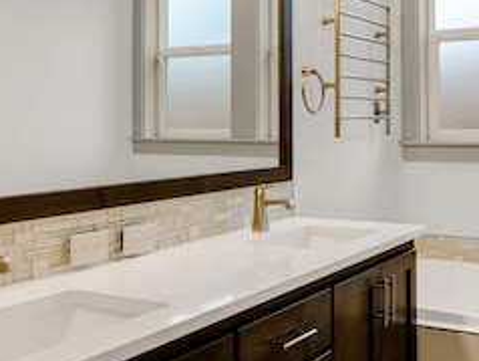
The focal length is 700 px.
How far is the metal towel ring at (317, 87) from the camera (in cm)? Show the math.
Endpoints: (311, 67), (311, 115)
Physical size ≈ 19.8 cm
Apparent size = 115 - 67 = 48 px
Depth = focal length · physical size / apparent size = 700 · 19.8 / 48 = 288.8 cm
